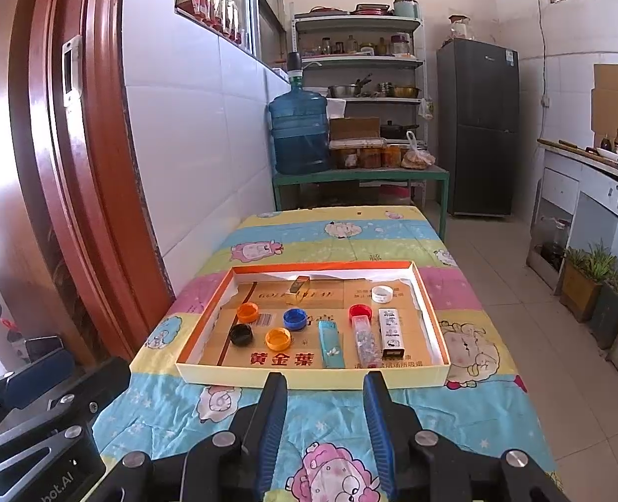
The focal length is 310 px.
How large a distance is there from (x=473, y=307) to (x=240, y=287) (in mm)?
371

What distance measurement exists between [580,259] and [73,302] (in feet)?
5.907

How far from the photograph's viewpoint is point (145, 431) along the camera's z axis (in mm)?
251

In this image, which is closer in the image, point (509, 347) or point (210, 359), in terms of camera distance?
point (210, 359)

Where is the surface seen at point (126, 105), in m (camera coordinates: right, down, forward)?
(-0.279, -0.236, 0.370)

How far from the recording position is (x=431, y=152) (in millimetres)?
2344

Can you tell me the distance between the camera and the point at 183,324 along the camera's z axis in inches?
16.72

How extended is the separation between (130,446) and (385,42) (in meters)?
2.874

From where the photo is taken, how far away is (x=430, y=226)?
0.706 meters

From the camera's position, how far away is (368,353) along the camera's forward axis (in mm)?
309

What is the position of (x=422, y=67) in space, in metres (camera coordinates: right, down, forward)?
(0.861, -1.528, 2.023)

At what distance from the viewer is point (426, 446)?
0.064 m

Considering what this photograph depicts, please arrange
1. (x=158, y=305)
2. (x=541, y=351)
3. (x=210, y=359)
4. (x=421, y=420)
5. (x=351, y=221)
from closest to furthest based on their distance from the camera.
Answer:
(x=421, y=420)
(x=210, y=359)
(x=158, y=305)
(x=351, y=221)
(x=541, y=351)

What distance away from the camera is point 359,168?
54.89 inches

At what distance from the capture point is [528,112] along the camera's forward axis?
1.822 m

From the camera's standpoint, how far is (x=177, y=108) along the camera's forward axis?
529 mm

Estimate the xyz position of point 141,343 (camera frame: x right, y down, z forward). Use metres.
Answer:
(-0.287, 0.145, 0.445)

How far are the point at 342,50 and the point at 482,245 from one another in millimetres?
1924

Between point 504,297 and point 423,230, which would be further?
point 504,297

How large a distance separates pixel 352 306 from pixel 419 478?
342 mm

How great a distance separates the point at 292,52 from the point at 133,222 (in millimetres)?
1188

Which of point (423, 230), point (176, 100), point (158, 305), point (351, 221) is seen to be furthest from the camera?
point (351, 221)

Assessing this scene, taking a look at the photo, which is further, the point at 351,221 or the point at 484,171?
the point at 484,171
